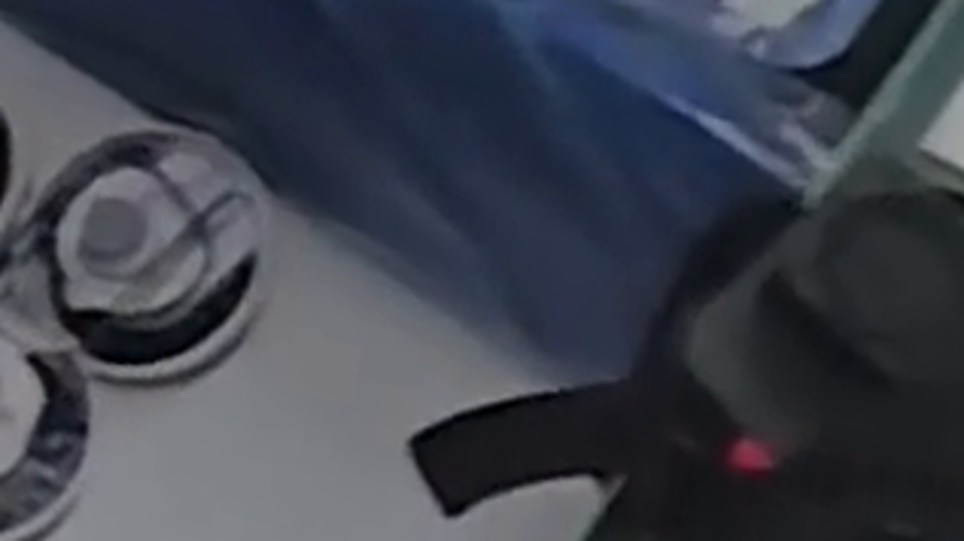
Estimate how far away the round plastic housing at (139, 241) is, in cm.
94.6
